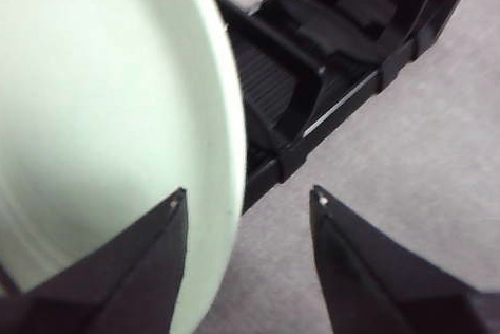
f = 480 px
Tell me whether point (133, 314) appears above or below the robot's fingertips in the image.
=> Point (133, 314) appears below the robot's fingertips in the image.
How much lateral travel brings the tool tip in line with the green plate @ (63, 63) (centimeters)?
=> Looks like 7.8 cm to the left.
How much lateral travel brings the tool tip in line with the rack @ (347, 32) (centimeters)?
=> Looks like 7.4 cm to the right.
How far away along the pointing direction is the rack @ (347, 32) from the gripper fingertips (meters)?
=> Close to 0.243 m.
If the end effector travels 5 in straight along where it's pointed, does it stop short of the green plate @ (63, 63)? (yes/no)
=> no
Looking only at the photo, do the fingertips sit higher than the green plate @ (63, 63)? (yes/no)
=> No.
